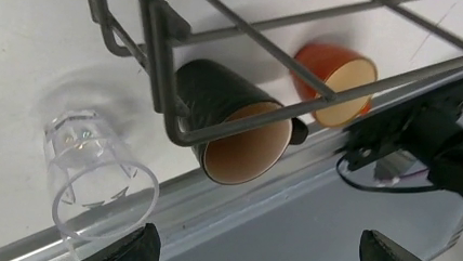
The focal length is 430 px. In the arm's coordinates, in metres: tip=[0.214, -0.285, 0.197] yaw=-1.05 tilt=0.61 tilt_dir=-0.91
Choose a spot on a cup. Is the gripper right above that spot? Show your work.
Cup: pixel (345, 69)
Going straight down, the gripper lands at: (95, 30)
Error right in the image ≈ 0.160 m
Error up in the image ≈ -0.050 m
Image right, in the arm's axes = (cos(yaw), sin(yaw)) = (cos(-1.05), sin(-1.05)) = (0.498, -0.867)
Image up, in the arm's axes = (-sin(yaw), cos(yaw)) = (0.867, 0.498)
Move = error right × image right + error up × image up = 0.160 × (0.498, -0.867) + (-0.050) × (0.867, 0.498) = (0.036, -0.164) m
Goal = tip + move = (0.214, -0.285) + (0.036, -0.164) = (0.250, -0.449) m
Distance to move = √(0.036² + (-0.164)²) = 0.168 m
Lined up (within 0.02 m)? 0.168 ≥ 0.02, so no
